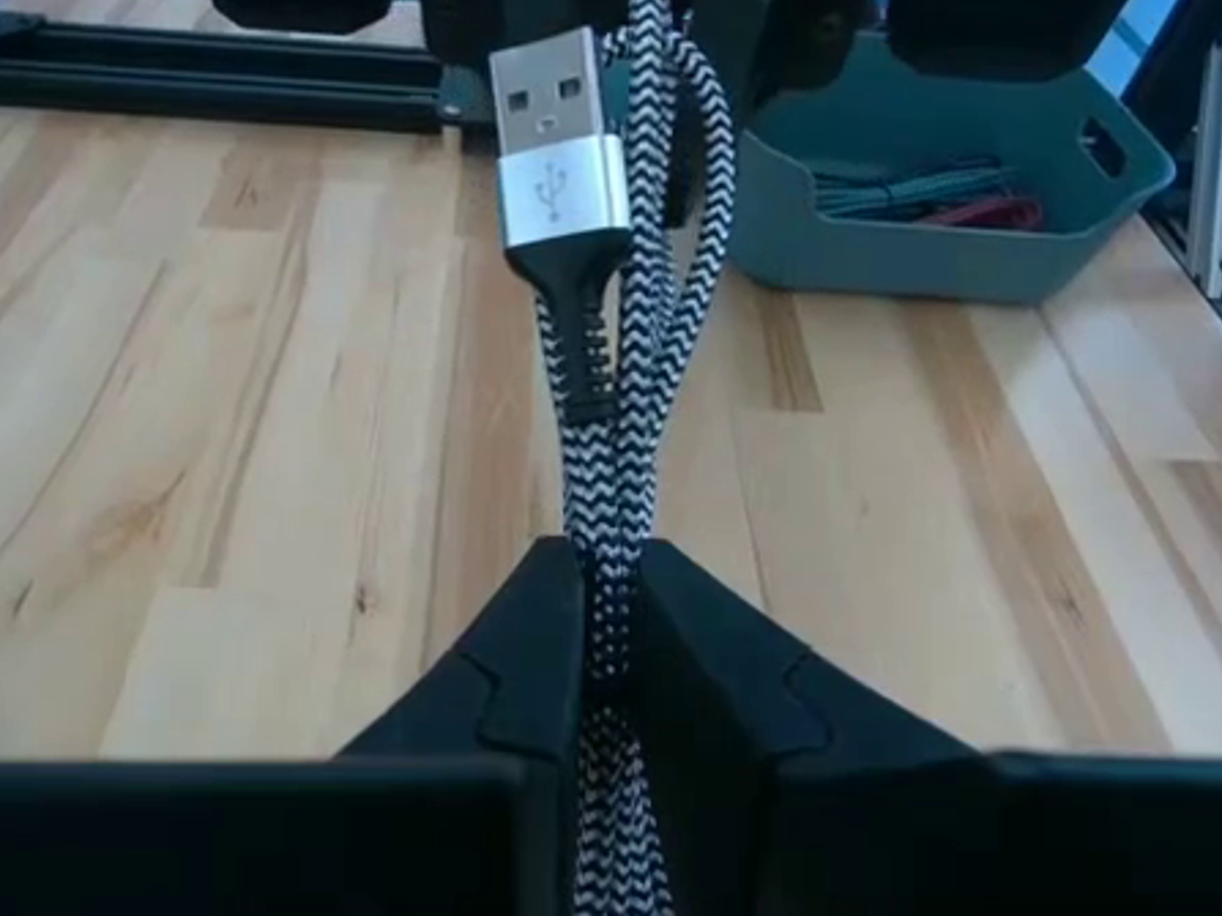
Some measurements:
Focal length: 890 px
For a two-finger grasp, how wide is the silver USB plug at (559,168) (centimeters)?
~1.3 centimeters

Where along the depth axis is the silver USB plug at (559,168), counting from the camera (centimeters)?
~11.0 centimeters

